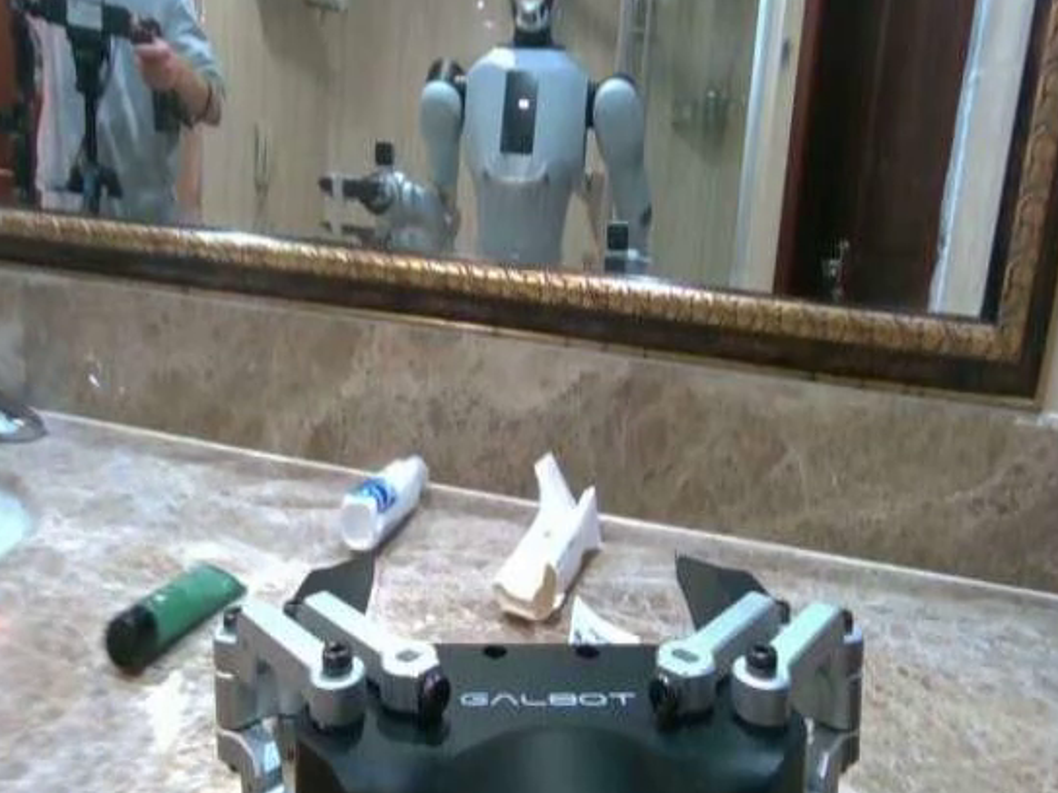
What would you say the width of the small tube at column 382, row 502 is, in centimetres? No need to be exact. Looks like 4 centimetres.
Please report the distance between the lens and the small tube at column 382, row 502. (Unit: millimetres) Roughly 516 millimetres.
